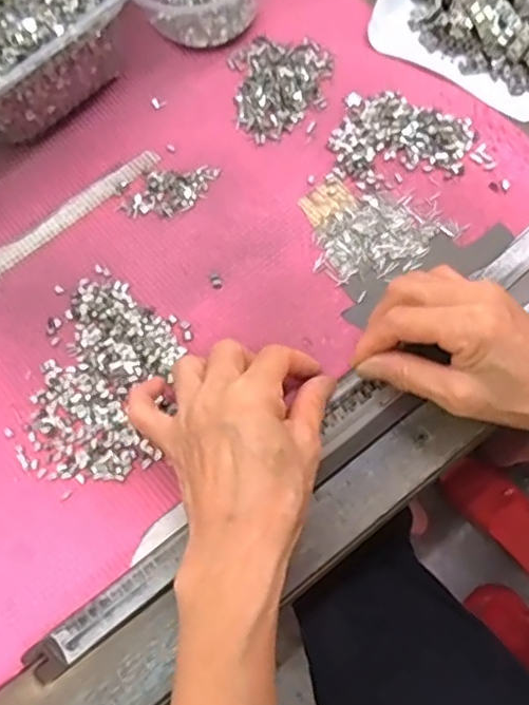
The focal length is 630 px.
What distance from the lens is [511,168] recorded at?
424 mm

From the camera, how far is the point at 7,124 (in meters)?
0.443

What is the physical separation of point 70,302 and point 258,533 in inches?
8.48

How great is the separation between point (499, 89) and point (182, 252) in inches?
10.43

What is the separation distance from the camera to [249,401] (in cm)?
31.3

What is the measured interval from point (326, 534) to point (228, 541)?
0.092 metres

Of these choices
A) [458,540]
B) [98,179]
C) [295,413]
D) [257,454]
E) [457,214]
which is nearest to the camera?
[257,454]

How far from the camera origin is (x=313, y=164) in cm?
44.4

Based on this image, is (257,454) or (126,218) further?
(126,218)

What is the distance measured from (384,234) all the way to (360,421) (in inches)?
5.11

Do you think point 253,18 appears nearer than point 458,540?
Yes

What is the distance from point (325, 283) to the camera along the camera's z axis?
0.413m

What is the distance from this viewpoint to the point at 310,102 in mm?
462

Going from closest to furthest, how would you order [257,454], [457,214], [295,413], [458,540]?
[257,454], [295,413], [457,214], [458,540]

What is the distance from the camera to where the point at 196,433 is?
322mm

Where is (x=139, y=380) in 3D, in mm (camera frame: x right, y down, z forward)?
(-77, 17, 401)

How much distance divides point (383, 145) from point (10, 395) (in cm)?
30.0

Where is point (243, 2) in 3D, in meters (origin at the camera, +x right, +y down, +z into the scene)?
(-0.016, -0.272, 0.490)

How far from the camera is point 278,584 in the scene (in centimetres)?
29.4

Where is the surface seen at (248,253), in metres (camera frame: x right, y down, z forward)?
(-0.010, -0.067, 0.427)

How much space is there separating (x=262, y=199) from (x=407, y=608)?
370 millimetres

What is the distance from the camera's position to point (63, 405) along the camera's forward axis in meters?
0.399

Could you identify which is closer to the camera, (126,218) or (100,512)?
(100,512)
